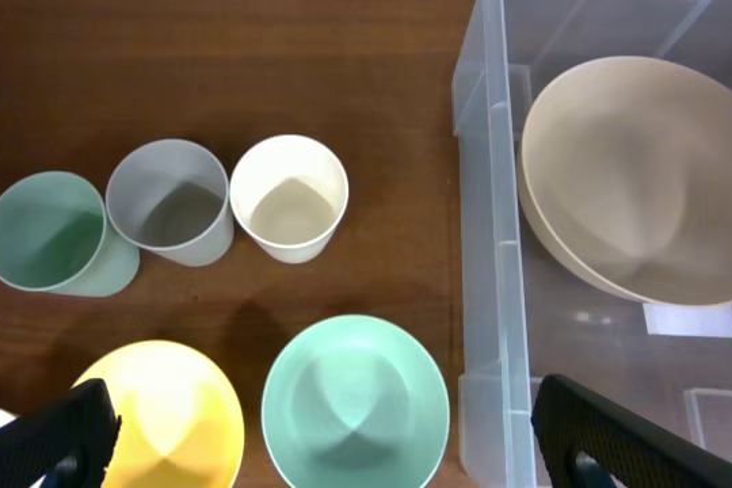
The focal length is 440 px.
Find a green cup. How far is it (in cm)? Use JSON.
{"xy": [357, 395], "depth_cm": 32.6}
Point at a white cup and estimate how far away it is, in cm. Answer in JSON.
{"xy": [290, 183], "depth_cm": 34.6}
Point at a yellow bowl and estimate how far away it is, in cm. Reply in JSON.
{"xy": [179, 452], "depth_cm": 31.1}
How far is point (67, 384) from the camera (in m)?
0.323
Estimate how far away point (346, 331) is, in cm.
31.6
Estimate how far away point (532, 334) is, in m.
0.342
